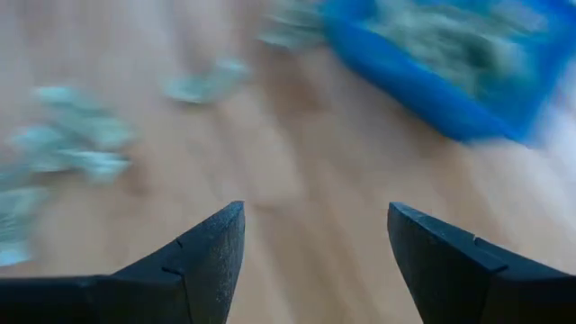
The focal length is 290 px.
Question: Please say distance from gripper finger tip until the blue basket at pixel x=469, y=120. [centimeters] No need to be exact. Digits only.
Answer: 14

